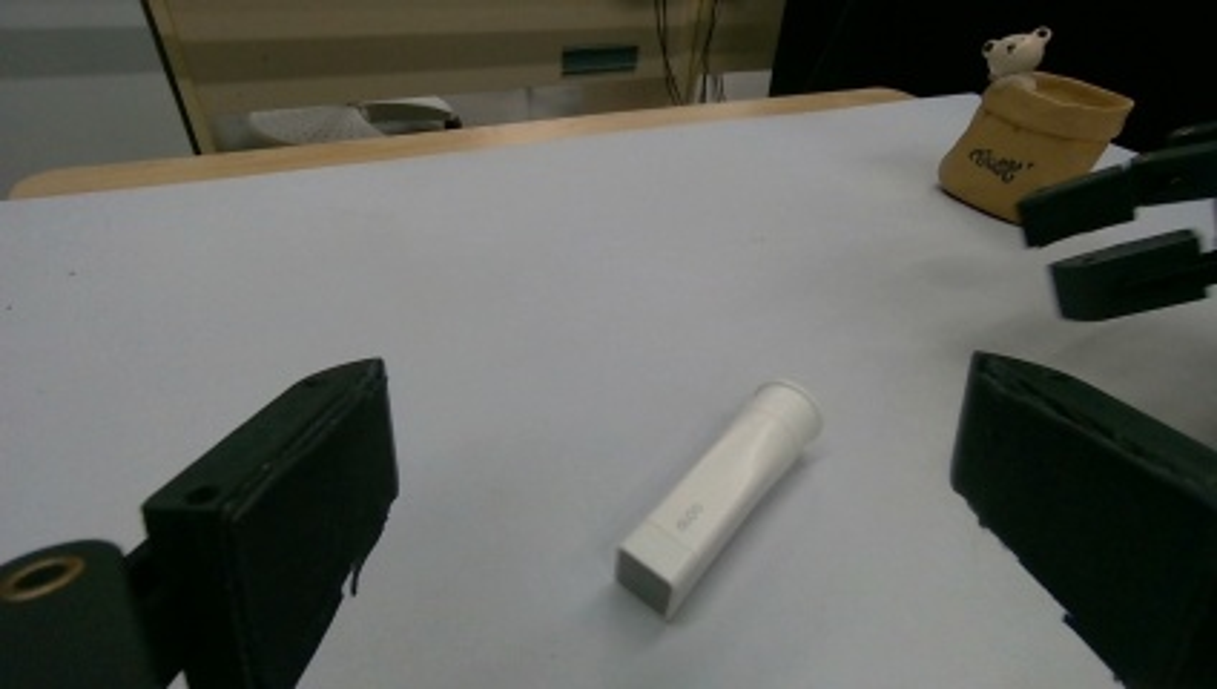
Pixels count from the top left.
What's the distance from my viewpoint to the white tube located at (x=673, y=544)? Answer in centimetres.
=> Approx. 17.0 centimetres
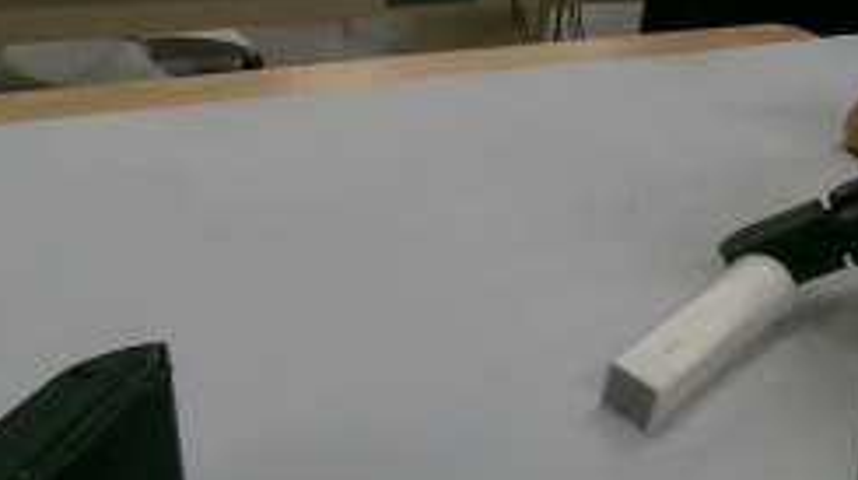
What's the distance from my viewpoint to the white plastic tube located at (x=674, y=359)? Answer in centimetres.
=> Approx. 24.0 centimetres
